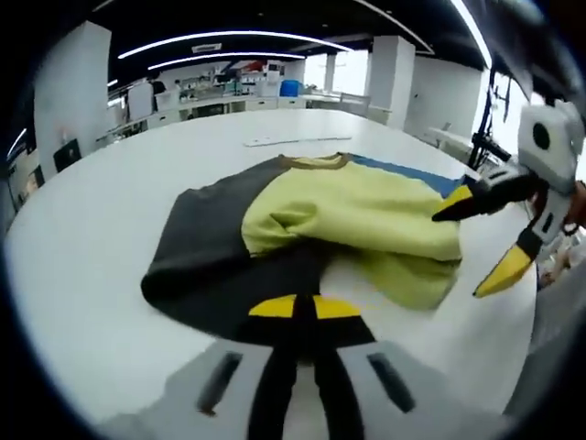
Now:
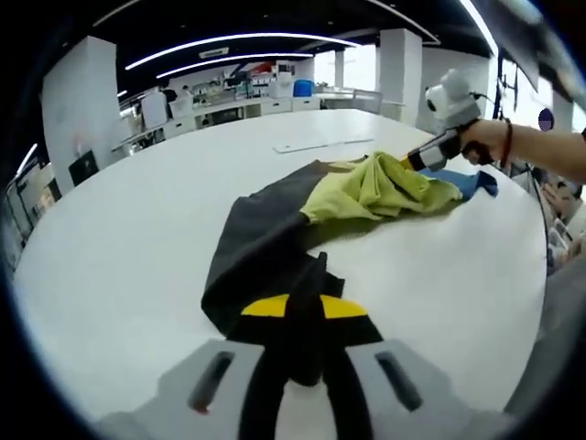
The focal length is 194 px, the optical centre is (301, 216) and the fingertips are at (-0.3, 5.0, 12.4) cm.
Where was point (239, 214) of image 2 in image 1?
[184, 208]
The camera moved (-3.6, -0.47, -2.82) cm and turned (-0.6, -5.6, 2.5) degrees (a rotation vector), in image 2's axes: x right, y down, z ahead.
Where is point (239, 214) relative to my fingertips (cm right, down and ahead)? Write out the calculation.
Match in image 1: (184, 208)
Lens distortion: too large to triangulate
Estimated depth ~ 23.7 cm
Right of the camera ~ -7.9 cm
Down from the camera ~ -0.2 cm
Offset = (right, down, depth) - fingertips = (-7.9, -0.2, 23.7) - (-0.3, 5.0, 12.4) = (-7.6, -5.2, 11.3) cm
Would closing now pinch that exact spot? no
